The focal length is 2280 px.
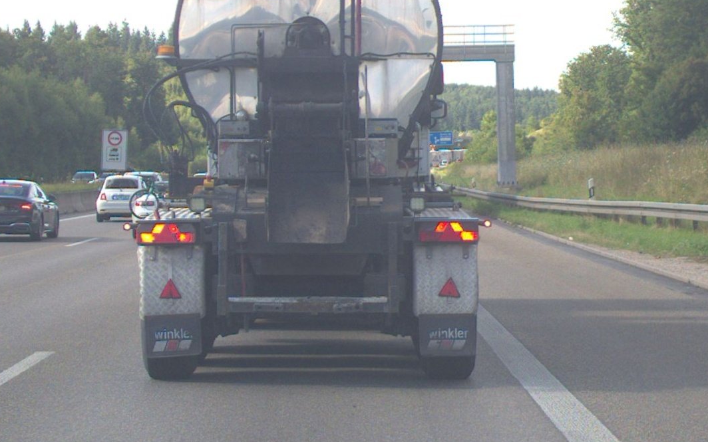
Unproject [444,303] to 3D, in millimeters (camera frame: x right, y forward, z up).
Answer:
(634, 15973, -575)

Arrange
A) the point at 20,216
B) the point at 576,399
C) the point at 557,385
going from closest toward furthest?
the point at 576,399 → the point at 557,385 → the point at 20,216

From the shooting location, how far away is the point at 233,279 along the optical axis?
52.9 feet

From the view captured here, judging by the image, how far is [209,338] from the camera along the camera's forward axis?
16.0 meters

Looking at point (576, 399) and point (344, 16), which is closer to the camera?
point (576, 399)

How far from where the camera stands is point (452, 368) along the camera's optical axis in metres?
16.3

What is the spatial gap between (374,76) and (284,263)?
61.0 inches

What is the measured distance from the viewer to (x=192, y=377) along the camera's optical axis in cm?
1630

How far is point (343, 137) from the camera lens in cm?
1656

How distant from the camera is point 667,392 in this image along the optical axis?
15.9 m

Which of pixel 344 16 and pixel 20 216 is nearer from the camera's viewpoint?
pixel 344 16

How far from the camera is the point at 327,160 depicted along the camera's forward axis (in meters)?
16.5

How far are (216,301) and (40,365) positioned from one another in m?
2.57

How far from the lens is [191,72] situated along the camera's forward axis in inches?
638

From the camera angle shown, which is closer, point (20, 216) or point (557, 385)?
point (557, 385)

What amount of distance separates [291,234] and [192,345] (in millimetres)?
1033

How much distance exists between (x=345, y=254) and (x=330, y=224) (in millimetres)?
251

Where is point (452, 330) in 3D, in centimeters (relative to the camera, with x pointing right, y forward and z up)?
(69, 1597, -77)

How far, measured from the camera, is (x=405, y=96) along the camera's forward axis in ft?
54.5

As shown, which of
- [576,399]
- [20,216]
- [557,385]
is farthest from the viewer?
[20,216]

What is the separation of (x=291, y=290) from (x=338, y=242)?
3.20 m

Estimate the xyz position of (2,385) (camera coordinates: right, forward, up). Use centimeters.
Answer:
(-250, 1624, -116)

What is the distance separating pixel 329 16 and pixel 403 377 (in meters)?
2.74
